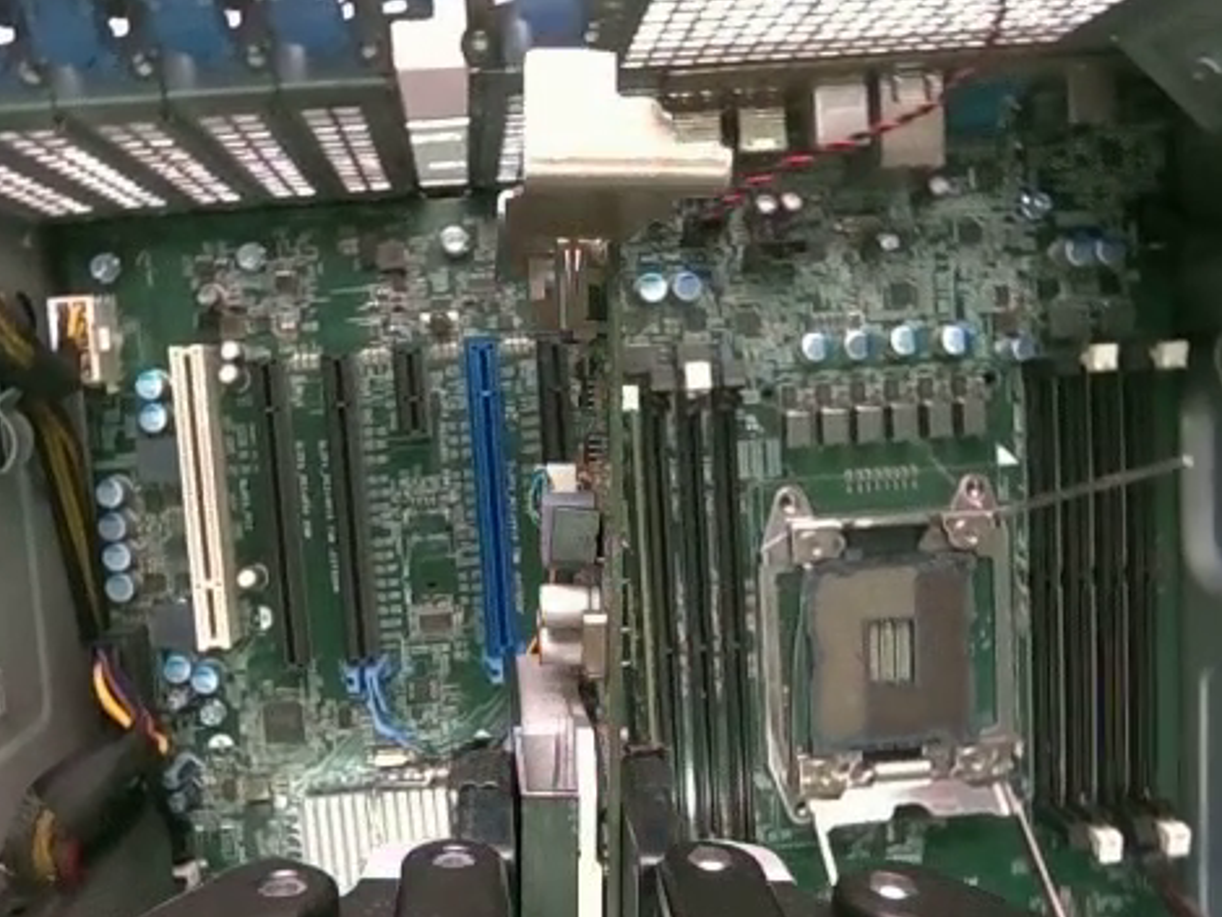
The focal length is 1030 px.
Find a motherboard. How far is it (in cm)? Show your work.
Position in the image: (861, 405)
Edges: (116, 606), (1170, 518)
Apparent span = sqrt((1170 - 116)^2 + (606 - 518)^2) = 1058 px
True span: about 31.2 cm
Distance from the camera = focal length * true span / apparent span = 1030 * 31.2 / 1058 = 30.4 cm
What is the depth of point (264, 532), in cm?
29.4
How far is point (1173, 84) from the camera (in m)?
0.239
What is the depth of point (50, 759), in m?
0.268
